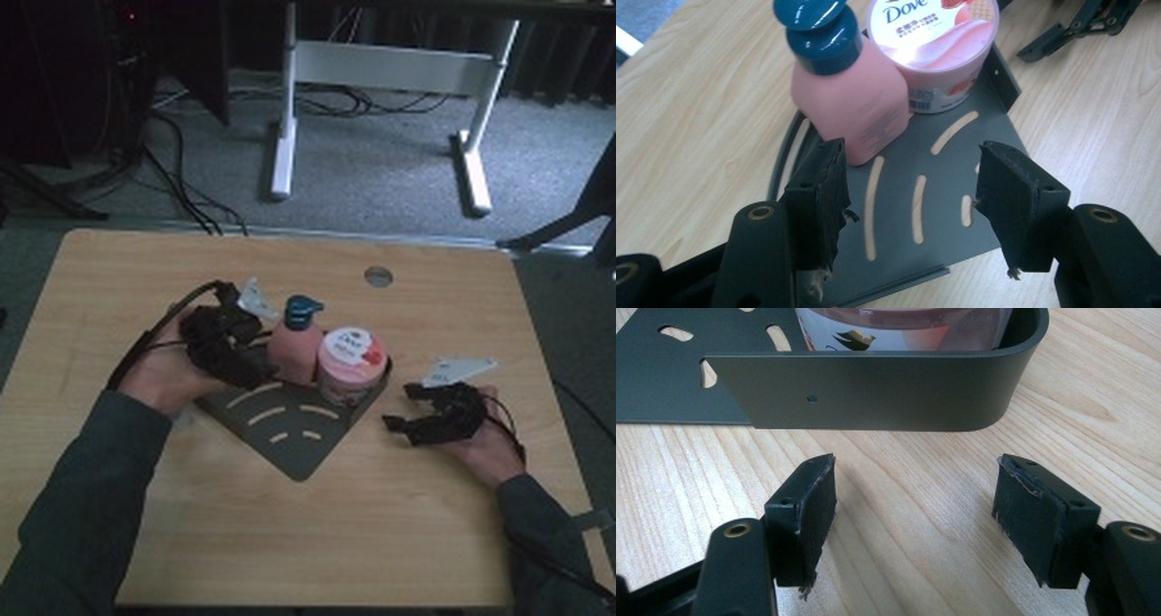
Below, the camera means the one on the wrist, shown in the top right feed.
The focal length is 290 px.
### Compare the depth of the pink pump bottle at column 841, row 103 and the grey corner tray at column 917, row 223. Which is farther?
the grey corner tray

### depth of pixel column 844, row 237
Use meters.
0.238 meters

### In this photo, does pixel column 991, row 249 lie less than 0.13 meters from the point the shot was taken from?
no

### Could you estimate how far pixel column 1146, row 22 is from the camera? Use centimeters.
27.1 centimeters

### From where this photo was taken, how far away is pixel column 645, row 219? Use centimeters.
26.0 centimeters

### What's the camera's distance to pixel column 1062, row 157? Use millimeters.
240 millimeters

